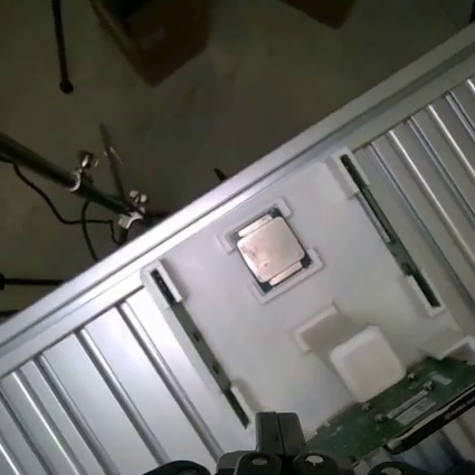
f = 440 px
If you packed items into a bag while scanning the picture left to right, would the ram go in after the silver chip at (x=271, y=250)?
yes
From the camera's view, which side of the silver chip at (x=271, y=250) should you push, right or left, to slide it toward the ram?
left
